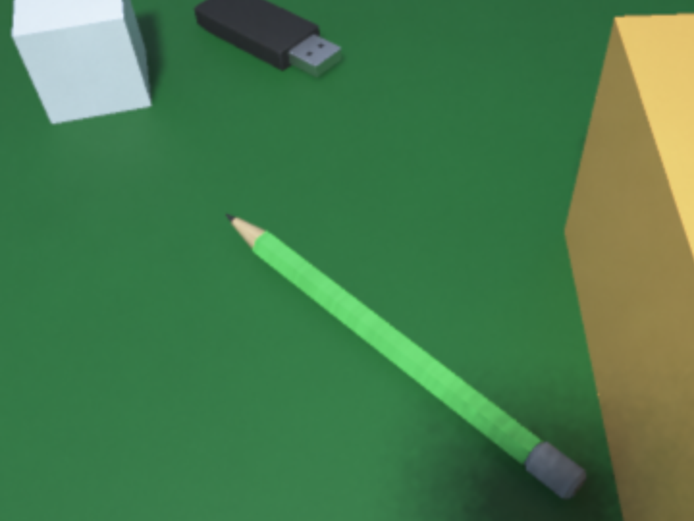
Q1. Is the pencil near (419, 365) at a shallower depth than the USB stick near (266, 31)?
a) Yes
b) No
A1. a)

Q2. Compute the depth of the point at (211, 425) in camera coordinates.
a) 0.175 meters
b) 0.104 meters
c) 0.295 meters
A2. a)

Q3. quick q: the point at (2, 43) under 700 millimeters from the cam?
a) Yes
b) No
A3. a)

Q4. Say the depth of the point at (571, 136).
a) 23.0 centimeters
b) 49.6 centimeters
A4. a)

